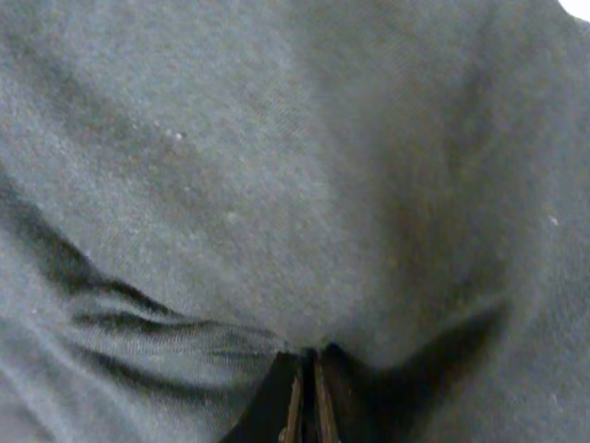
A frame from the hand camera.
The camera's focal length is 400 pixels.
(1) Farther one, point (288, 51) or point (47, 331)?
Options: point (47, 331) | point (288, 51)
Solution: point (47, 331)
(2) camera to point (298, 28) distance pls
Options: 18 cm | 7 cm | 11 cm
Solution: 11 cm
(3) How far away from the viewer does point (380, 310) sit?
Options: 11 cm | 7 cm | 30 cm | 18 cm
Solution: 11 cm
(4) How far from the camera would you say point (39, 145) is?
Options: 13 cm | 8 cm | 20 cm | 32 cm
Solution: 13 cm
(5) Can you estimate how far point (440, 63) is from point (380, 310)?
Options: 7 cm | 12 cm
Solution: 7 cm
(6) Does point (440, 63) sit beyond the 20 cm mark from the camera?
Options: Yes | No
Solution: No
